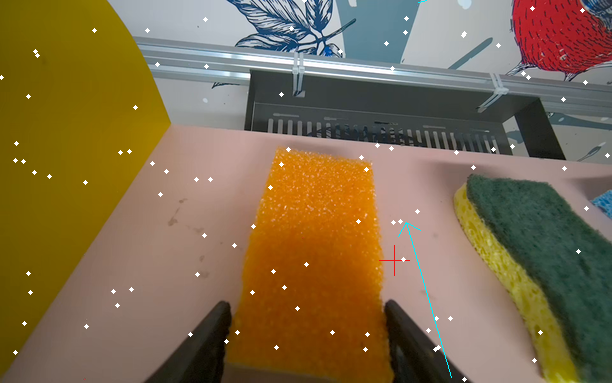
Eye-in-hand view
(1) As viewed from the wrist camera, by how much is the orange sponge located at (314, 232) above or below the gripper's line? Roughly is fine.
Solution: up 2 centimeters
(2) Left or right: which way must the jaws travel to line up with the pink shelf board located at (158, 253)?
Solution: left
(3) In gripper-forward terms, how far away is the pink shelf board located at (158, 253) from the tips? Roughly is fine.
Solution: about 3 centimeters
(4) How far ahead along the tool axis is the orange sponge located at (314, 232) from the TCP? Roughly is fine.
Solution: about 3 centimeters
